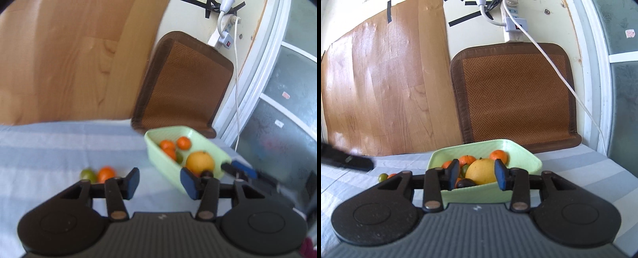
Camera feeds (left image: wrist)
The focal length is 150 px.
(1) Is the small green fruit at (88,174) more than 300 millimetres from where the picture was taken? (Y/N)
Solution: N
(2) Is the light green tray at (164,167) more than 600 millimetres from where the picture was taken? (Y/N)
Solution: N
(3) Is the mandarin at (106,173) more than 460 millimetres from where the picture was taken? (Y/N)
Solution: N
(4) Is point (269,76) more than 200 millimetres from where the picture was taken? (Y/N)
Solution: Y
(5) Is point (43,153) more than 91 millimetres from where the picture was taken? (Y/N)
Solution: Y
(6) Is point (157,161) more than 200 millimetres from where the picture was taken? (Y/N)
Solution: Y
